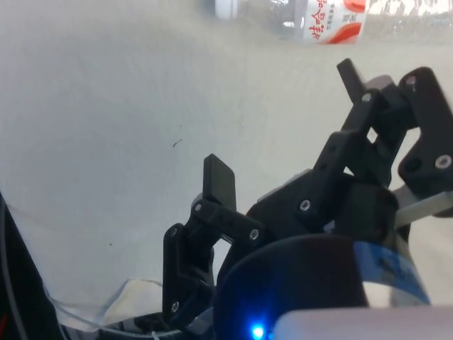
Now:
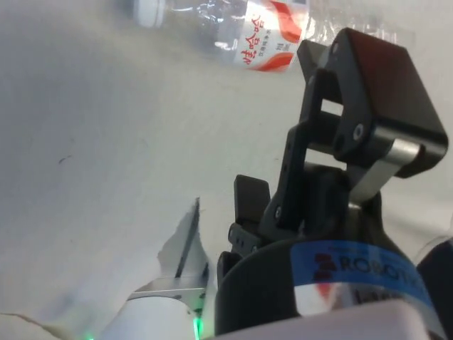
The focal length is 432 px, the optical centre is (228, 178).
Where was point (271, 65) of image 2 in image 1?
[339, 37]
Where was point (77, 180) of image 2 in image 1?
[186, 161]
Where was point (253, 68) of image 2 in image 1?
[323, 42]
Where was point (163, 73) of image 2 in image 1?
[248, 58]
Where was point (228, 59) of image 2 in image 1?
[298, 37]
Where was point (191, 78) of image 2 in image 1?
[274, 60]
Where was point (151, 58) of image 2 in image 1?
[236, 46]
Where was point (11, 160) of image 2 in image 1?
[134, 146]
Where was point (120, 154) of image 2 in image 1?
[219, 136]
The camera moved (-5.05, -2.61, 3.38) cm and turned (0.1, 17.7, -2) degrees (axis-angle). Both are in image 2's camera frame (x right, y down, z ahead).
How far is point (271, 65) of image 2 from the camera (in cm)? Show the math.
Same point in image 1: (339, 37)
Lens distortion: small
With the camera's turn undone = (339, 37) rotated by (-0.1, -17.7, 2) degrees = (208, 44)
Parallax in x = 208 − 271 = -63 px
Pixels from centre = 208 − 228 = -20 px
Depth = (focal length × move right − pixels from centre × move ahead) / parallax = (432 × (-5.05) − (-20) × 3.38) / (-63) = (-2181.6 − (-67.6)) / (-63) = -2114 / (-63) = 33.6 cm
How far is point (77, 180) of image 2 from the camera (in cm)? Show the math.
Same point in image 1: (186, 161)
Lens distortion: small
With the camera's turn undone = (186, 161) rotated by (-0.1, -17.7, 2) degrees = (43, 156)
Parallax in x = 43 − 77 = -34 px
Pixels from centre = 43 − 228 = -185 px
Depth = (focal length × move right − pixels from centre × move ahead) / parallax = (432 × (-5.05) − (-185) × 3.38) / (-34) = (-2181.6 − (-625.3)) / (-34) = -1556.3 / (-34) = 45.8 cm
